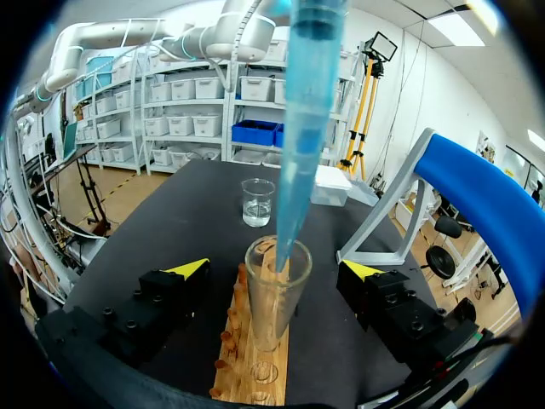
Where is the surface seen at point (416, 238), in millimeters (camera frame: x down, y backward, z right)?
(451, -1578, 1633)

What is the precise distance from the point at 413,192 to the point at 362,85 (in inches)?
54.89

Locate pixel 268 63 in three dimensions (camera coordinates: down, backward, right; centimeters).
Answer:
(-122.7, -128.6, -6.8)

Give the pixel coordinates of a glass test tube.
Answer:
(274, 294)

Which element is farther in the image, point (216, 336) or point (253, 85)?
point (253, 85)

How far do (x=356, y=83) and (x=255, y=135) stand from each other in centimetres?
109.7

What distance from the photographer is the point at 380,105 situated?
1.815m

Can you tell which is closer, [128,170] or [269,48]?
[269,48]

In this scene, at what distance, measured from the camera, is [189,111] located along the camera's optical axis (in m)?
1.976

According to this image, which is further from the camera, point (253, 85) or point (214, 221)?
point (253, 85)

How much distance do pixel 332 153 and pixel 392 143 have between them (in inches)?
45.17

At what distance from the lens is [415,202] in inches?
9.71

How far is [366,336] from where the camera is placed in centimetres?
18.3

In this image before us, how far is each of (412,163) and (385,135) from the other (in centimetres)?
238.5

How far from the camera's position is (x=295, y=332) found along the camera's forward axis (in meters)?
0.194

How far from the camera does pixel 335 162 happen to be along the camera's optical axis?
6.044ft

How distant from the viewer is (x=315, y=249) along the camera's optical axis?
0.337m

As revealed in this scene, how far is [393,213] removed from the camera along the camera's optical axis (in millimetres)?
2001
